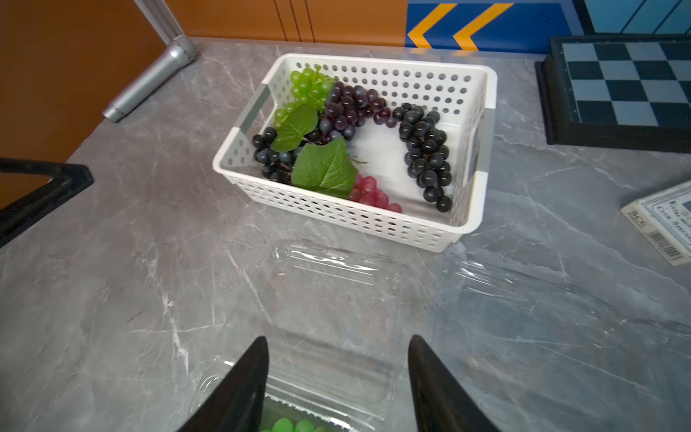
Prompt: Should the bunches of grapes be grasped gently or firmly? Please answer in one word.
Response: Gently

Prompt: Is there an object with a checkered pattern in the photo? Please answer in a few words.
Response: Yes, there is one.

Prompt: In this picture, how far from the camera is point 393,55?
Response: Roughly 46.1 cm

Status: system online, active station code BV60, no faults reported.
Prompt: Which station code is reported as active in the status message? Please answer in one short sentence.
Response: The active station code is BV60.

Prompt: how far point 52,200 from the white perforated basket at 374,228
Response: Roughly 28.5 cm

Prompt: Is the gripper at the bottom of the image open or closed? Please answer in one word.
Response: Open

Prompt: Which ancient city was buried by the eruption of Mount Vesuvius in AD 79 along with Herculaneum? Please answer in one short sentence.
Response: The city of Pompeii was buried along with Herculaneum.

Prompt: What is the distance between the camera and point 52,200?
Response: Roughly 19.1 cm

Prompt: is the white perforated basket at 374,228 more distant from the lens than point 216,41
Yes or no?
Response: No

